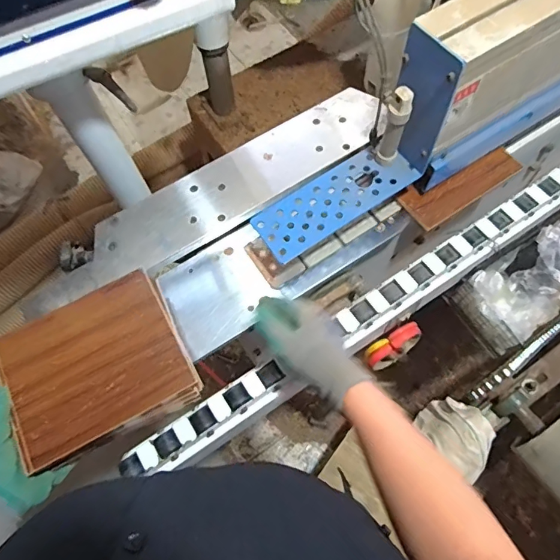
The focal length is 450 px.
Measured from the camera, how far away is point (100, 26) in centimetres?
47.0

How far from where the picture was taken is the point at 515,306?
2.276 ft

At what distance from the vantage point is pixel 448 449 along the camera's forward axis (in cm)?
81.7

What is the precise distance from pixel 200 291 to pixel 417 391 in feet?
2.871

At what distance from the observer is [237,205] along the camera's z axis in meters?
0.652

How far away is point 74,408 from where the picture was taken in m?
0.479

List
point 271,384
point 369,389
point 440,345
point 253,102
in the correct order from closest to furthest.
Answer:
1. point 369,389
2. point 271,384
3. point 253,102
4. point 440,345

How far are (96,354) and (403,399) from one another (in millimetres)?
1198

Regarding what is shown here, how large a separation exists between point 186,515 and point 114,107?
89.47 inches

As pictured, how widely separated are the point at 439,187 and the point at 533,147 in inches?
9.11

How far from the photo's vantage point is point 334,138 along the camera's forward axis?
691 mm

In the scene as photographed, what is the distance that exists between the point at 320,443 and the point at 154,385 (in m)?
1.040

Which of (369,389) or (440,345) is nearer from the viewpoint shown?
(369,389)

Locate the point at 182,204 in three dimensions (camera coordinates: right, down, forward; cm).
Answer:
(-14.1, -11.0, 65.6)

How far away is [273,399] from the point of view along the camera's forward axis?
0.589 metres

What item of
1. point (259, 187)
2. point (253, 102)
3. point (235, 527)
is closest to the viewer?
point (235, 527)

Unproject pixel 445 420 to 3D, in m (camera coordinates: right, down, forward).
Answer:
(0.311, 0.265, 0.847)

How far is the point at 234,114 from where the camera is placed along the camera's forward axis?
116.3 centimetres

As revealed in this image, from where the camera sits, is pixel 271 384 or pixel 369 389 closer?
pixel 369 389

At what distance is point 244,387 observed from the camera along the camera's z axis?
568 millimetres

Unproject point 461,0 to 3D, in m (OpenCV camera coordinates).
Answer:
(0.192, -0.295, 0.479)

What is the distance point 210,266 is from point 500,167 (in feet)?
2.119
